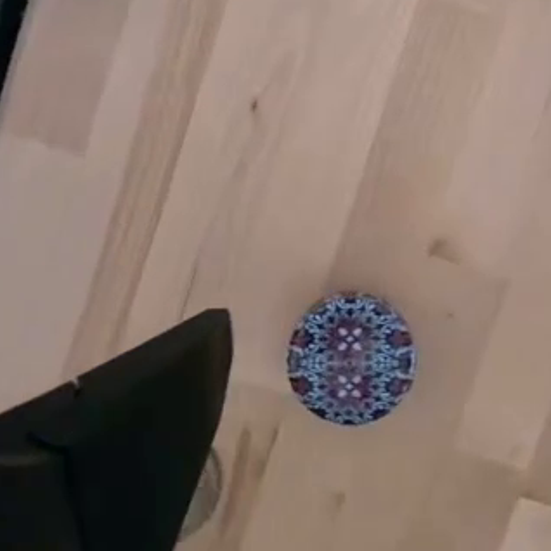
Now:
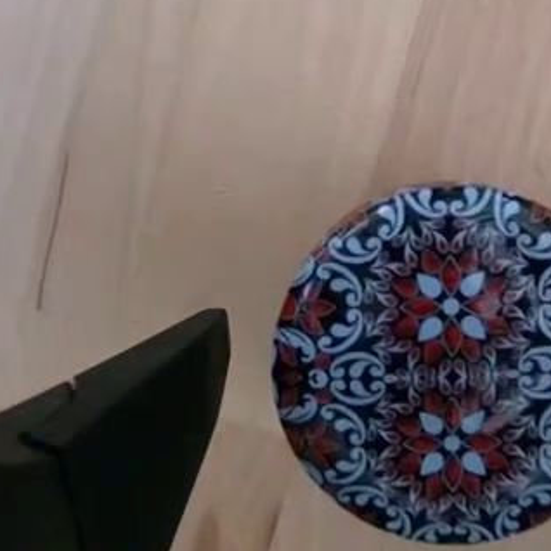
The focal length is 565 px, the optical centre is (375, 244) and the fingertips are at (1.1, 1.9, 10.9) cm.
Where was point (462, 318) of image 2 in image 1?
[353, 343]
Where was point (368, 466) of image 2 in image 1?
[319, 394]
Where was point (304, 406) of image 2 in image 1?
[298, 372]
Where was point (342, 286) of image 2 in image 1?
[312, 331]
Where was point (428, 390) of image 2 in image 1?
[341, 367]
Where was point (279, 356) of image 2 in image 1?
[290, 354]
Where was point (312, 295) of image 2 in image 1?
[302, 333]
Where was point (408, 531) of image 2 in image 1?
[332, 418]
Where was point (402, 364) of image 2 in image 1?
[332, 358]
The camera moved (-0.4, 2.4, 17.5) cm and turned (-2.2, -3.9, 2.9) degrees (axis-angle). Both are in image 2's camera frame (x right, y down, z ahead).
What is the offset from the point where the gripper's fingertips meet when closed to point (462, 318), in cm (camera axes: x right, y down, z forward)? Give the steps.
Same point in image 1: (353, 343)
Lens distortion: small
Without the rotation = (353, 343) rotated by (2.2, 3.9, -2.9) degrees = (396, 321)
Shift in x = 396 - 462 = -66 px
Pixels from centre = 396 - 375 = 21 px
Depth = (focal length × move right - pixels from centre × move ahead) / shift = (565 × (-0.4) - 21 × 17.5) / (-66) = (-226 - 367.5) / (-66) = -593.5 / (-66) = 9.0 cm
Right of the camera = (x - centre x) × depth / focal length = (462 - 375) × 9.0 / 565 = 1.4 cm
Down from the camera = (y - centre y) × depth / focal length = (318 - 244) × 9.0 / 565 = 1.2 cm
Offset = (right, down, depth) - fingertips = (1.4, 1.2, 9.0) - (1.1, 1.9, 10.9) = (0.3, -0.7, -1.9) cm
Between the fingers? maybe
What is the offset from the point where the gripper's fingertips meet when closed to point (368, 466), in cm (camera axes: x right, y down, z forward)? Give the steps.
Same point in image 1: (319, 394)
Lens distortion: small
Without the rotation = (319, 394) rotated by (2.2, 3.9, -2.9) degrees = (365, 372)
Shift in y = 372 - 466 = -94 px
Pixels from centre = 372 - 244 = 128 px
Depth = (focal length × move down - pixels from centre × move ahead) / shift = (565 × 2.4 - 128 × 17.5) / (-94) = (1356 - 2240) / (-94) = -884 / (-94) = 9.4 cm
Right of the camera = (x - centre x) × depth / focal length = (368 - 375) × 9.4 / 565 = -0.1 cm
Down from the camera = (y - centre y) × depth / focal length = (466 - 244) × 9.4 / 565 = 3.7 cm
Offset = (right, down, depth) - fingertips = (-0.1, 3.7, 9.4) - (1.1, 1.9, 10.9) = (-1.2, 1.8, -1.5) cm
Between the fingers? maybe
